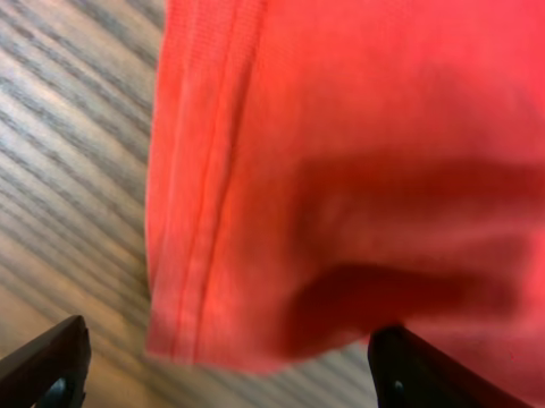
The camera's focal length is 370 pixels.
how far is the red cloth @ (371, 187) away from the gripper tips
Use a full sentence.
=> The red cloth @ (371, 187) is located 5 cm from the end effector's fingertips.
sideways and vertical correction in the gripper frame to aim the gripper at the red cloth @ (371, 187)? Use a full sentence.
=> To center the red cloth @ (371, 187) on the tool axis, the gripper moves 3 cm to the right and 4 cm up.
